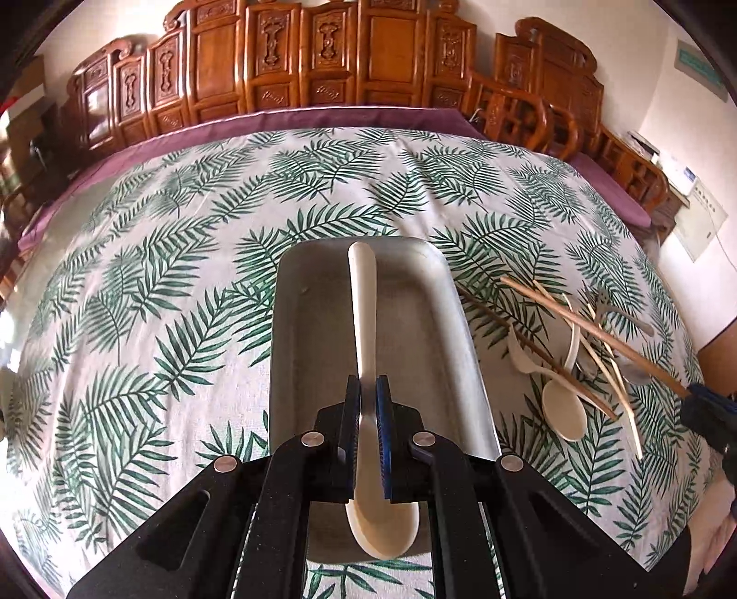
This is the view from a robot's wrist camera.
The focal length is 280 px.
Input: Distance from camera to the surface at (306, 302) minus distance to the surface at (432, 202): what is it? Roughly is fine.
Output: -0.10 metres
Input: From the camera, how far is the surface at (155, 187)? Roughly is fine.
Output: 0.35 metres
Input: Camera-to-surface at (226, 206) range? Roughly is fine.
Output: 0.31 metres
